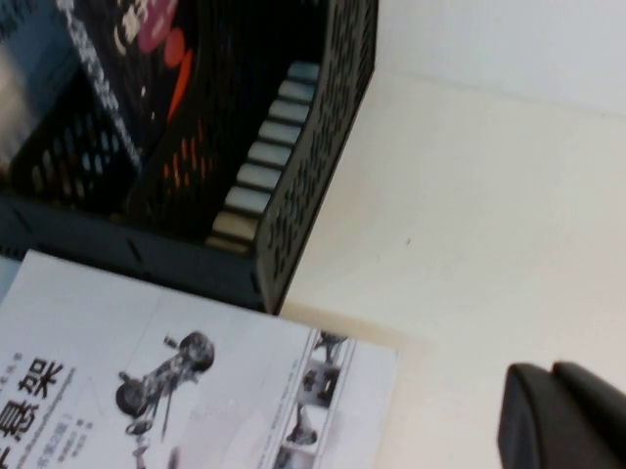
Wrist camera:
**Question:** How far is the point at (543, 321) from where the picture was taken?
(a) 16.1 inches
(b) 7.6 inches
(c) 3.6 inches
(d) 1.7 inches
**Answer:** a

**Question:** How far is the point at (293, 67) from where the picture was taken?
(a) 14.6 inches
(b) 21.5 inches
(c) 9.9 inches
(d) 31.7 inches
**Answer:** b

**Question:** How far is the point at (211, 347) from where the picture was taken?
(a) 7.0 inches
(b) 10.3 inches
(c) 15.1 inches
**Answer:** c

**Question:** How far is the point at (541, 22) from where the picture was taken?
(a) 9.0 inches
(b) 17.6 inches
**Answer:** b

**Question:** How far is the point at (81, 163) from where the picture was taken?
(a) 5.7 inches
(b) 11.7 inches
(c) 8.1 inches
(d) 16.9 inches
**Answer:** d

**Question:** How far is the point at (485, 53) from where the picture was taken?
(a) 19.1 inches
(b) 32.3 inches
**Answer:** a

